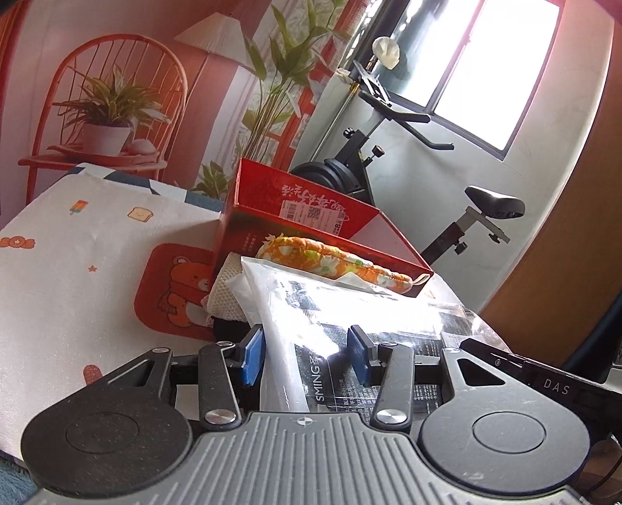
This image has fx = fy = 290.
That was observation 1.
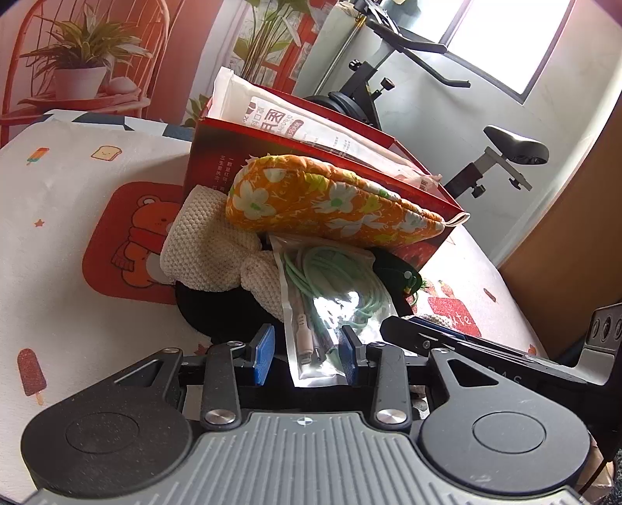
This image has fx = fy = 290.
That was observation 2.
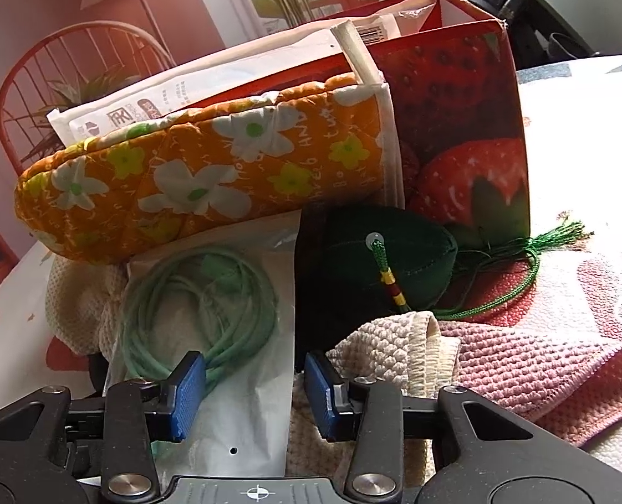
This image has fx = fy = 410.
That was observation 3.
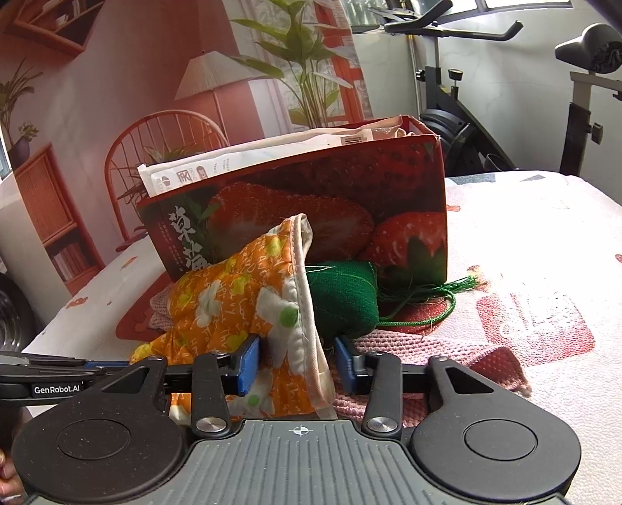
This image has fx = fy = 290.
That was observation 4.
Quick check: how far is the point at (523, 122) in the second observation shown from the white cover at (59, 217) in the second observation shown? 1245 mm
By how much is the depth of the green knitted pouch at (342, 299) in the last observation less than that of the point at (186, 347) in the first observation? 76 mm
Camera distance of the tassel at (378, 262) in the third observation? 178 mm
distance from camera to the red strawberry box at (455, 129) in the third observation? 194 mm
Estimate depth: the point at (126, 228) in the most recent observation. 849 mm
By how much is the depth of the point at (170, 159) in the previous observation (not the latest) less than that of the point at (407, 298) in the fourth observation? 61 mm
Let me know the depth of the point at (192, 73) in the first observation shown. 569 mm
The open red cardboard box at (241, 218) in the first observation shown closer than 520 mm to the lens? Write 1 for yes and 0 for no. 1
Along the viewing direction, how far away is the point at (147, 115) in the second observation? 578 mm
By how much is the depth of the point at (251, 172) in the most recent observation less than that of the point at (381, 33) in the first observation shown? 960 mm
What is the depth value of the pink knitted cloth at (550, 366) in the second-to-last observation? 138 mm
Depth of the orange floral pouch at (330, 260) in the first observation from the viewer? 252 mm
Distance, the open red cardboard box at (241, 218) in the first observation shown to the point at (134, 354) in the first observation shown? 166 mm
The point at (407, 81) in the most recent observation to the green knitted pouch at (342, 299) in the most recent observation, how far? 1489 mm
